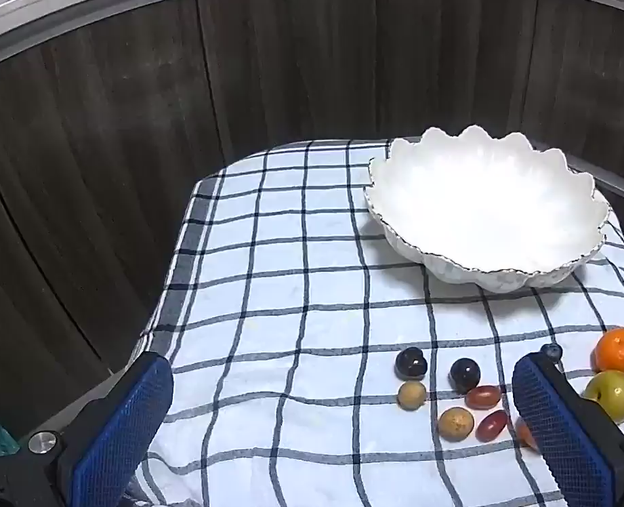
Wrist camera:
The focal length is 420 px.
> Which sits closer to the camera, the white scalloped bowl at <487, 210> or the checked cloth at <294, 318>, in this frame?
the checked cloth
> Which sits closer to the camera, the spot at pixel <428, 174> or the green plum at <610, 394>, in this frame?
the green plum at <610, 394>
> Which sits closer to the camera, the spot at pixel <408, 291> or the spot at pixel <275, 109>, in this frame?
the spot at pixel <408, 291>
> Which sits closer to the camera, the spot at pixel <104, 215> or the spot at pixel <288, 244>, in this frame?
the spot at pixel <288, 244>
